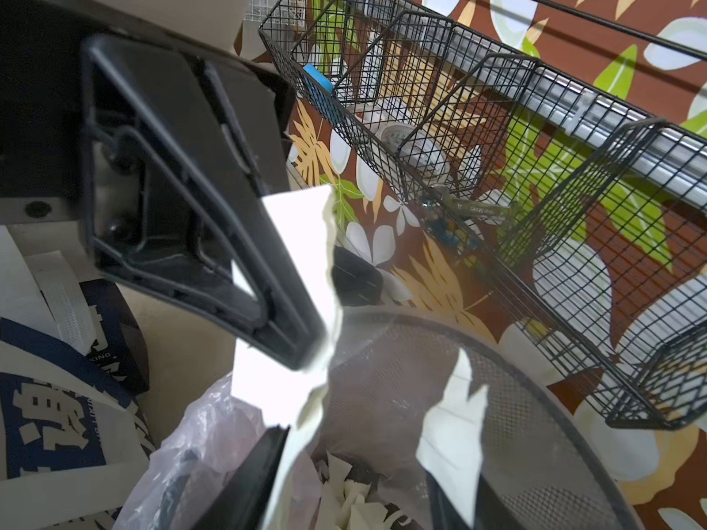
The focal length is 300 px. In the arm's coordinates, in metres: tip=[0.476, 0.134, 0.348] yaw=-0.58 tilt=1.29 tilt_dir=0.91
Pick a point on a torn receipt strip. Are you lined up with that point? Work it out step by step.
Torn receipt strip: pixel (316, 256)
Where the gripper would land if it went straight down: (302, 518)
Error right in the image ≈ -0.023 m (as if seen from straight overhead; perspective puts the point's pixel right of the landing spot)
Error up in the image ≈ 0.016 m
Image right, in the arm's axes = (cos(yaw), sin(yaw)) = (cos(-0.58), sin(-0.58)) = (0.836, -0.548)
Image up, in the arm's axes = (-sin(yaw), cos(yaw)) = (0.548, 0.836)
Move = error right × image right + error up × image up = -0.023 × (0.836, -0.548) + 0.016 × (0.548, 0.836) = (-0.010, 0.026) m
Goal = tip + move = (0.476, 0.134) + (-0.010, 0.026) = (0.466, 0.160) m
Distance to move = √((-0.010)² + 0.026²) = 0.028 m
Lined up (within 0.02 m)? 0.028 ≥ 0.02, so no
